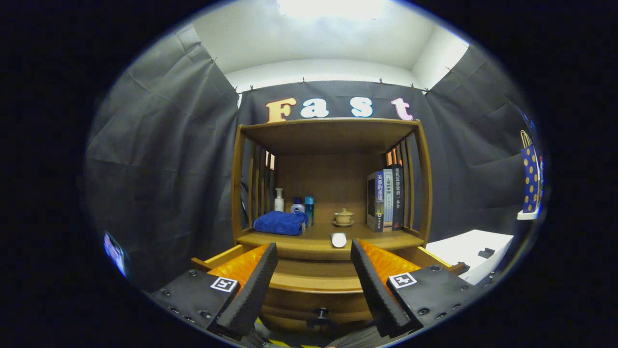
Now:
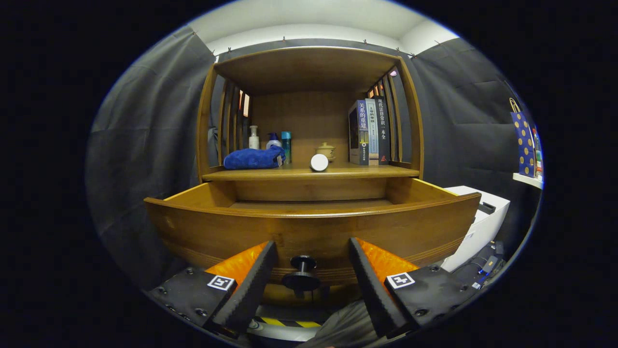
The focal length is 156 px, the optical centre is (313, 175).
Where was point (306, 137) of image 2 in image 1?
[328, 201]
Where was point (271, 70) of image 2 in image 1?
[296, 138]
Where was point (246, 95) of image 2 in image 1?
[272, 155]
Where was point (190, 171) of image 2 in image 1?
[216, 214]
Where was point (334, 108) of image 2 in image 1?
[355, 172]
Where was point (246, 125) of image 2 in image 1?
[272, 186]
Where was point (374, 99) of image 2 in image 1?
[392, 168]
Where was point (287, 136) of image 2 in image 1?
[310, 201]
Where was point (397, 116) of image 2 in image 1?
[412, 185]
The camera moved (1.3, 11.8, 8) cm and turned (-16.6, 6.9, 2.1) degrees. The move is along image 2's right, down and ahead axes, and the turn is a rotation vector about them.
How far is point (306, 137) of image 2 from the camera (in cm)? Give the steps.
Same point in image 1: (328, 201)
Lens distortion: too large to triangulate
Depth ≈ 70.6 cm
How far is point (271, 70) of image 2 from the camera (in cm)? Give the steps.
Same point in image 1: (296, 138)
Lens distortion: too large to triangulate
Depth ≈ 43.1 cm
